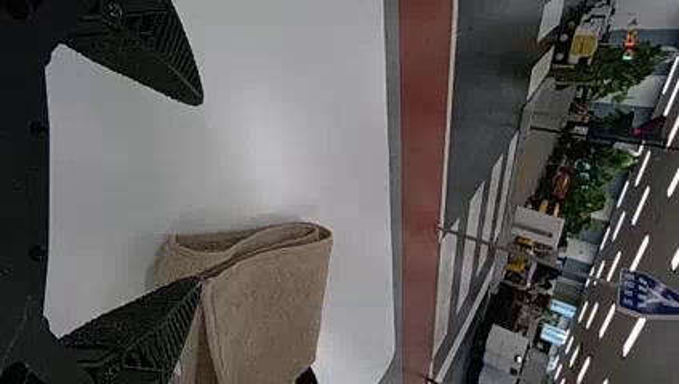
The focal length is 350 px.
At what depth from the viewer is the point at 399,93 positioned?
228.7 centimetres

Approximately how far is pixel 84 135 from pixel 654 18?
41.333ft

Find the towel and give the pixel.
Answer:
(273,304)

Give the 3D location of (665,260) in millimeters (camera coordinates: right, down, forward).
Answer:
(5216, 1114, 5504)

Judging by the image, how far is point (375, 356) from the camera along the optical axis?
2.503 feet

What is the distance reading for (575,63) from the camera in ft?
23.76

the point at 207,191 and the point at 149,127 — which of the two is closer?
the point at 149,127

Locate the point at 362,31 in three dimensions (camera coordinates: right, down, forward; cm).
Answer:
(2.9, -20.0, 43.3)

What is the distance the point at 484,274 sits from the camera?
6.40 meters

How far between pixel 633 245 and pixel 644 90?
423.0 cm

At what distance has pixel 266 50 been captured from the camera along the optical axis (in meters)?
0.32

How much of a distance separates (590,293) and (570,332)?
807 millimetres

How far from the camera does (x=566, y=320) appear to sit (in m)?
6.54

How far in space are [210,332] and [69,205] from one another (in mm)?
153

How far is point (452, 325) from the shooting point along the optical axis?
16.889 feet

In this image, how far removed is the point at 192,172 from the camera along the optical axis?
29.4 cm

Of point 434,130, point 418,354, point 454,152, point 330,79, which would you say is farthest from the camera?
point 418,354

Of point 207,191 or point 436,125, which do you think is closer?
point 207,191
